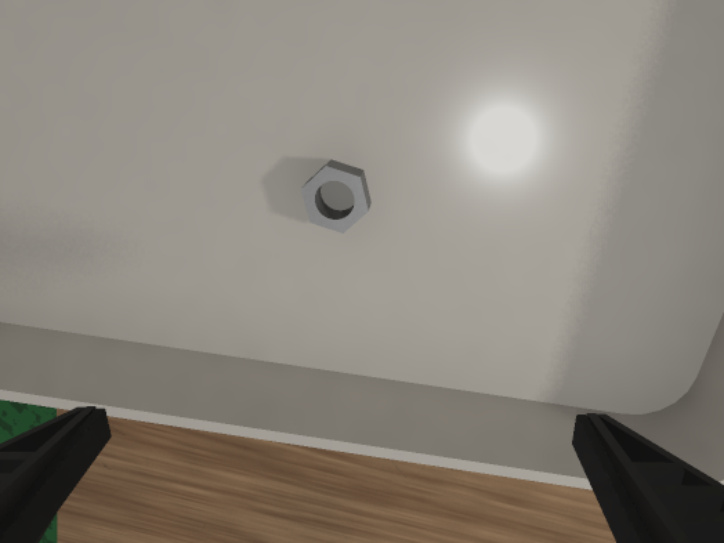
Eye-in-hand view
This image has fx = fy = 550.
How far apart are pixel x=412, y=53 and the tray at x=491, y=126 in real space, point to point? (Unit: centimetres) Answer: 3.2
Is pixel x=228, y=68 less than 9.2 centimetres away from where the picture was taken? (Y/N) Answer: N.
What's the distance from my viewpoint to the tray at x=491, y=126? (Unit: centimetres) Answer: 16.8
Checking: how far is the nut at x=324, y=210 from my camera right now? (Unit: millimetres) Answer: 177
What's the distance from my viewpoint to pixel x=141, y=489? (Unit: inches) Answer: 9.7
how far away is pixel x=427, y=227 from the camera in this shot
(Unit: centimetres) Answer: 18.2
